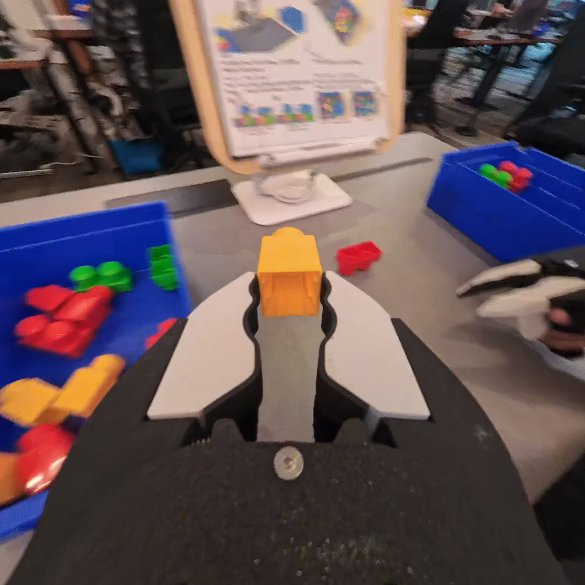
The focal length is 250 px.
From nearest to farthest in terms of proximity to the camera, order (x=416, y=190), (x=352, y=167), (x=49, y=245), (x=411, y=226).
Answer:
(x=49, y=245), (x=411, y=226), (x=416, y=190), (x=352, y=167)

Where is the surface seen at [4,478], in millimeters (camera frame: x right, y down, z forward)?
(-227, 147, 193)

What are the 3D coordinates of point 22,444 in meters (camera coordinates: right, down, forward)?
(-0.235, 0.132, 0.213)

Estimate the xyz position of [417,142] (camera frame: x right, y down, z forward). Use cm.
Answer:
(38.9, -46.7, 76.2)

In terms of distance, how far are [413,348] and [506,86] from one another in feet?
20.36

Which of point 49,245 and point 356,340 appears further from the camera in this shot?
point 49,245

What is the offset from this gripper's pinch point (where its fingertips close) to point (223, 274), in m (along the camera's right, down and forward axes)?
(-0.109, -0.018, 0.246)

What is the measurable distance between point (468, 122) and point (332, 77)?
3561 millimetres

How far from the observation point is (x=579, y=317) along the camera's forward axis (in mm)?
242

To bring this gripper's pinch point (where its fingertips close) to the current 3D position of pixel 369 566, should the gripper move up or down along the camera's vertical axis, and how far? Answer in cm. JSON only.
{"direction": "down", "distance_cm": 5.1}

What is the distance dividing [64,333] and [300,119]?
413 millimetres

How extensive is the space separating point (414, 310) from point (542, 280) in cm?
13.8

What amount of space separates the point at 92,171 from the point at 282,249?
8.408 ft

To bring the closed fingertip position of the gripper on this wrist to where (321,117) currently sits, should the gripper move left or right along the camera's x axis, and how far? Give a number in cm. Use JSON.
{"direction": "right", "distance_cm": 4.6}

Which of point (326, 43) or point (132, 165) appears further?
point (132, 165)

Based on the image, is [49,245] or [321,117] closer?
[49,245]

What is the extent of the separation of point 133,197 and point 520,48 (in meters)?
7.09

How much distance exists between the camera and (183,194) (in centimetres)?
52.7

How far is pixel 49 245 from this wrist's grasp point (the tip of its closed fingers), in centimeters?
35.4

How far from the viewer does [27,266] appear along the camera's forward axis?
1.032 feet

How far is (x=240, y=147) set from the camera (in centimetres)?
34.6

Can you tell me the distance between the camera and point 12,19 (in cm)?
264.8

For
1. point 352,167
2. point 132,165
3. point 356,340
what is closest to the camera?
point 356,340

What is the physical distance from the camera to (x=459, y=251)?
44.9 centimetres

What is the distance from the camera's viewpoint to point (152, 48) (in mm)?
1235

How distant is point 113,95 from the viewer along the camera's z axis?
1612 mm

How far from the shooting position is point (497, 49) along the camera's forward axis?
2952 millimetres
